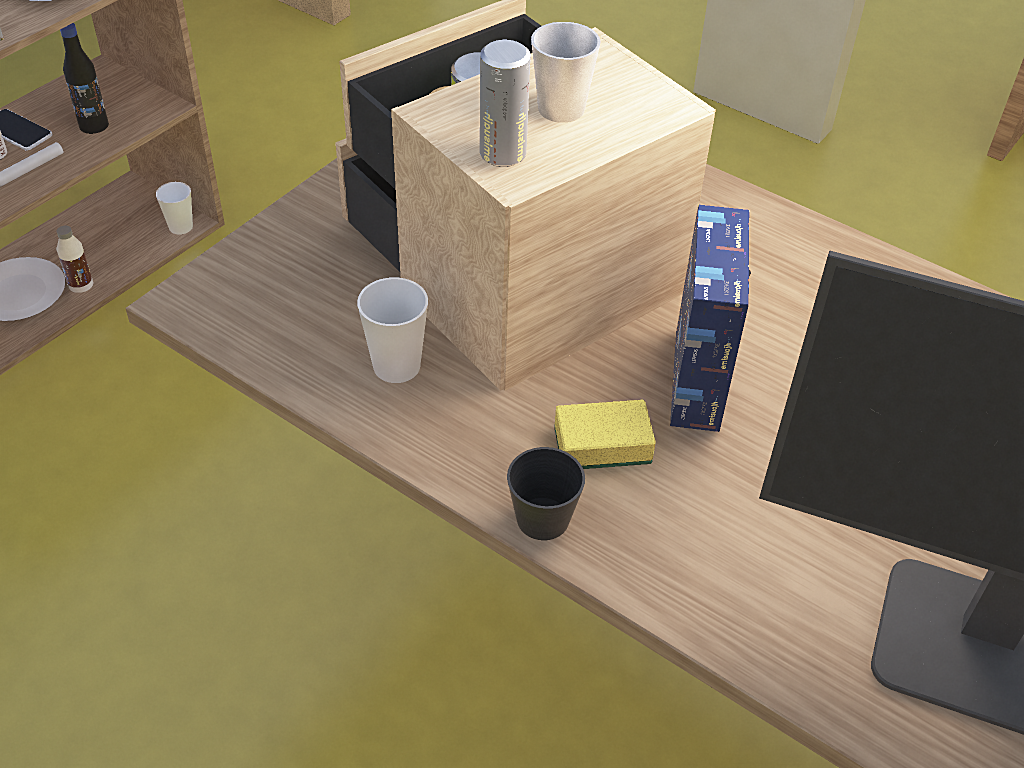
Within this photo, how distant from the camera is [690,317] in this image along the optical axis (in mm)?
1373

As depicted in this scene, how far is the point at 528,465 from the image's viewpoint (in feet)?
4.557

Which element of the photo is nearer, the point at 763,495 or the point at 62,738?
the point at 763,495

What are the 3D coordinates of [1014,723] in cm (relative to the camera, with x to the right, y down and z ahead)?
(50.8, 34.3, 123.9)

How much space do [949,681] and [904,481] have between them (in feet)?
0.820

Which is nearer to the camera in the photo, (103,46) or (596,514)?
(596,514)

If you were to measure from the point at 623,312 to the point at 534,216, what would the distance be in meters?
0.287

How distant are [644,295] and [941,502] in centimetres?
55.1

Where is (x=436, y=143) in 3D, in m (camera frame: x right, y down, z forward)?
(-0.086, -0.275, 1.403)

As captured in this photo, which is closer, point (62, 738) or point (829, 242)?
point (829, 242)

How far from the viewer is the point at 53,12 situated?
7.379 feet

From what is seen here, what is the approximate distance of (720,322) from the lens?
54.05 inches

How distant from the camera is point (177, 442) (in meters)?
2.412

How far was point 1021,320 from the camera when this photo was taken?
99.4cm

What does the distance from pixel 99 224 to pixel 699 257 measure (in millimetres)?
1856

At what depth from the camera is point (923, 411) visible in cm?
110.0

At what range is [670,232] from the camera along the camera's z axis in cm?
155.9

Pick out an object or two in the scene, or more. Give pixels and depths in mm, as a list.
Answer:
- cup [563,74]: 1379 mm
- sponge [606,433]: 1448 mm
